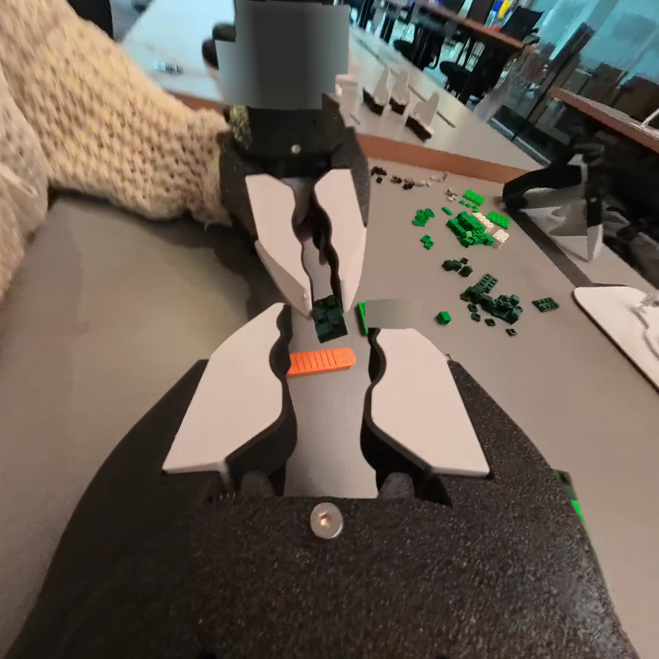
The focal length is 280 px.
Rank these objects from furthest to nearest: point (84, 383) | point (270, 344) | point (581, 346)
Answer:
point (581, 346), point (84, 383), point (270, 344)

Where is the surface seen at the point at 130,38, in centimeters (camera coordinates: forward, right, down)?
(40.9, -29.5, -43.0)

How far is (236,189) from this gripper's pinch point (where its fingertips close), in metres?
0.093

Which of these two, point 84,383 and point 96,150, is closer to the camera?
point 84,383

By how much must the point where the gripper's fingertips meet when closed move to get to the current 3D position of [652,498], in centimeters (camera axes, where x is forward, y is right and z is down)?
(6.2, 24.0, 13.5)

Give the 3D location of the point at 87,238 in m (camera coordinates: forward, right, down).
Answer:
(0.212, -0.186, -0.070)

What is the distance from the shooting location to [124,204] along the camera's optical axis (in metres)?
0.238

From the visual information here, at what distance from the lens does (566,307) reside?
334 mm

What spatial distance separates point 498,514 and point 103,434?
6.87 inches

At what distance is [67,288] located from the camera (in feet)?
0.605

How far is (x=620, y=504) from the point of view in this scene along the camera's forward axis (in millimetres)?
196

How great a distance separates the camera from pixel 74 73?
213 millimetres

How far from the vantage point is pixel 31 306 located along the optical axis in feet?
0.561

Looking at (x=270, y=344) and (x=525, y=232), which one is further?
(x=525, y=232)

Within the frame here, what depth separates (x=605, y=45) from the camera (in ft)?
10.387

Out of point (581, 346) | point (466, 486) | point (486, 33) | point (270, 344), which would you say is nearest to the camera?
point (466, 486)

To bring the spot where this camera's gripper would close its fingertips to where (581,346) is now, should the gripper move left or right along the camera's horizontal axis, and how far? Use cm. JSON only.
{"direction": "right", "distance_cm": 26.7}

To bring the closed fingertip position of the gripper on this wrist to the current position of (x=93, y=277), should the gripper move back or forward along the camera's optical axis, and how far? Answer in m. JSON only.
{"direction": "forward", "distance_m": 0.051}

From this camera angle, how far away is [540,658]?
0.036 m

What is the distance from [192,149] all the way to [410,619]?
0.956ft

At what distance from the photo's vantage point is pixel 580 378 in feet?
0.866

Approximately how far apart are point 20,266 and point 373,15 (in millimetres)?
5542

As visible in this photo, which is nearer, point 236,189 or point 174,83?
point 236,189

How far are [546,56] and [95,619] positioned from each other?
6.008m

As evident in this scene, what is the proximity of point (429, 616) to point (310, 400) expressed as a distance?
0.145 meters

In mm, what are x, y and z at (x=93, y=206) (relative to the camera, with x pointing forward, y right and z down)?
(235, -200, -104)

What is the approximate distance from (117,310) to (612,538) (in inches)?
14.08
